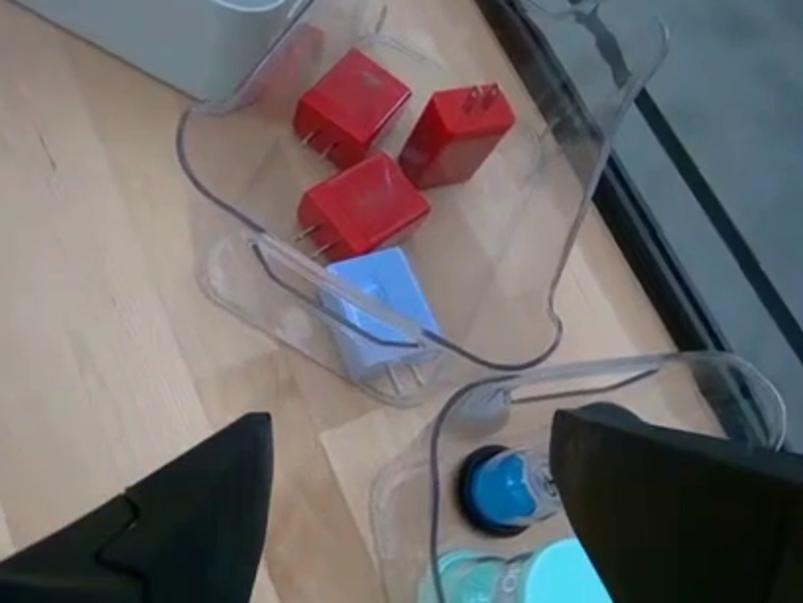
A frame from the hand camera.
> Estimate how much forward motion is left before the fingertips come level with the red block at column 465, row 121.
Looks like 27.0 cm.
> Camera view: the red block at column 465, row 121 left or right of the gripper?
Right, as far as I can tell.
